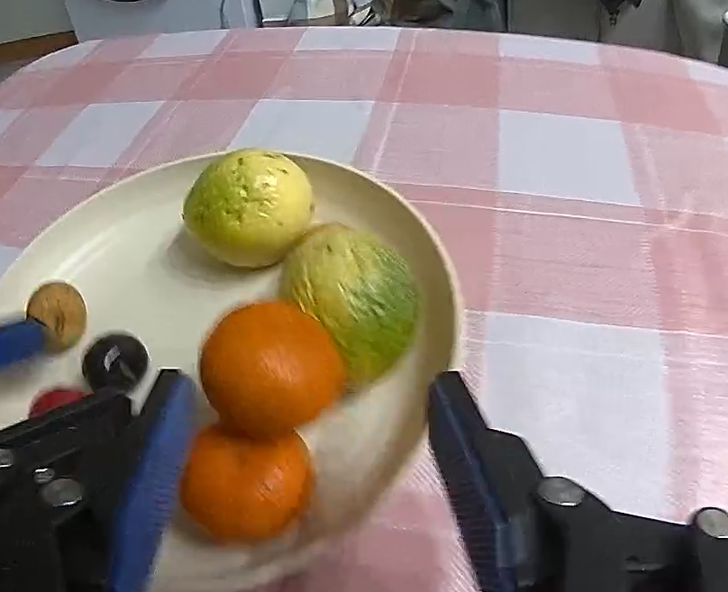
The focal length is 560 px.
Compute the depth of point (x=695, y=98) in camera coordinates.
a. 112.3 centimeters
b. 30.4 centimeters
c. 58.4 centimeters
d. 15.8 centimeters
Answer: b
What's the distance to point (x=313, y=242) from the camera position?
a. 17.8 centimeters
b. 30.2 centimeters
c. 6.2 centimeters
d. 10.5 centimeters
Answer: a
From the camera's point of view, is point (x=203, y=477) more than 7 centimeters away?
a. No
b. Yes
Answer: b
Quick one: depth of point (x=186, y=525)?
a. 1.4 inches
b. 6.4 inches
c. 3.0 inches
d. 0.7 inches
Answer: b
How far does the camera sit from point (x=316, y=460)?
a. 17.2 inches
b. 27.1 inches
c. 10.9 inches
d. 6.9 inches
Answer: d
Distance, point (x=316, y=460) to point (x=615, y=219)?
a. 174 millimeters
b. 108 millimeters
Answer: a
